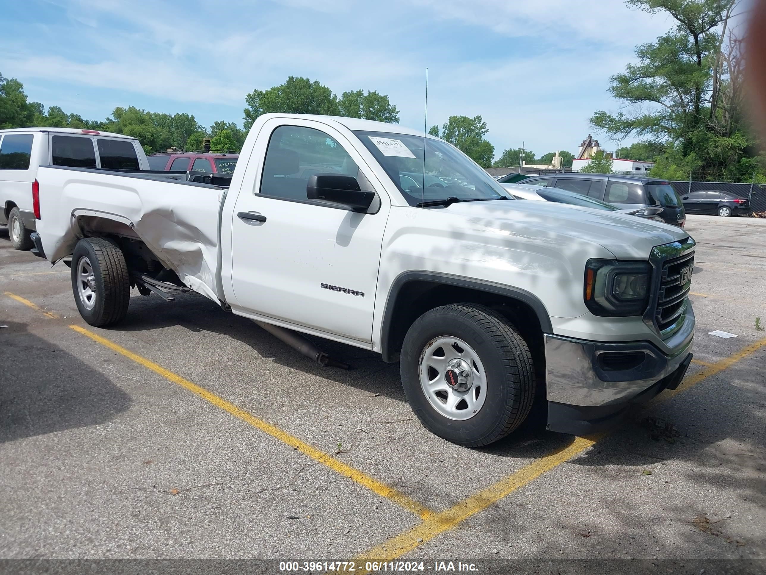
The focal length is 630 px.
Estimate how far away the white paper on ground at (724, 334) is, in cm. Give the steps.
Endpoints: (707, 333), (737, 335)
True size: about 32.8 cm
Apparent size = sqrt((737 - 707)^2 + (335 - 333)^2) = 30 px
Distance = focal length * true size / apparent size = 630 * 32.8 / 30 = 688.8 cm
